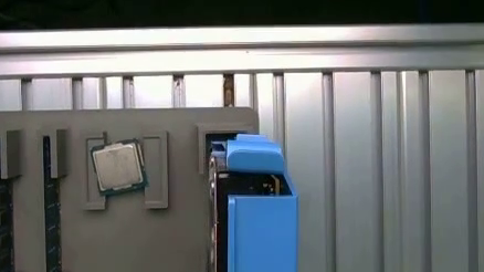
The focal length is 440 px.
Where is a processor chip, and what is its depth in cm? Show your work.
Pixel: (118, 165)
Opposite edges: (114, 142), (124, 191)
Apparent size = sqrt((124 - 114)^2 + (191 - 142)^2) = 50 px
True size: about 3.7 cm
Depth = focal length * true size / apparent size = 440 * 3.7 / 50 = 32.6 cm
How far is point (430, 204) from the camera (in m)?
0.36
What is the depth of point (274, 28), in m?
0.34
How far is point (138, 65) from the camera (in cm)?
34.6
